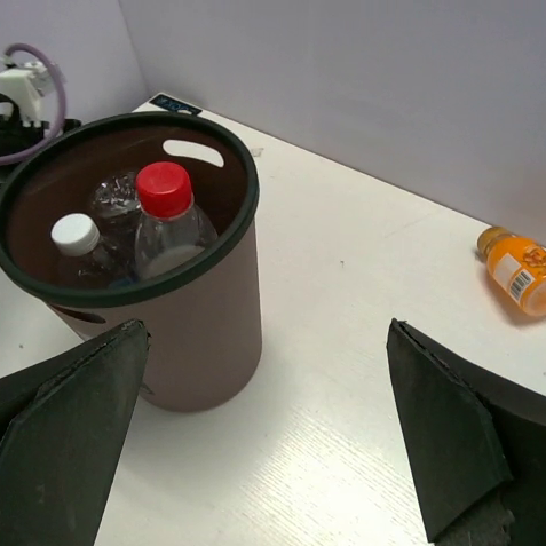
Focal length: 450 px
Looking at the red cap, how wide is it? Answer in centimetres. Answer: around 3.0 centimetres
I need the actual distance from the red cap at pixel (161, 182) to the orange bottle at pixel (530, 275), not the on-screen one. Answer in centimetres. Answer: around 40.6 centimetres
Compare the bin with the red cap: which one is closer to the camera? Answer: the red cap
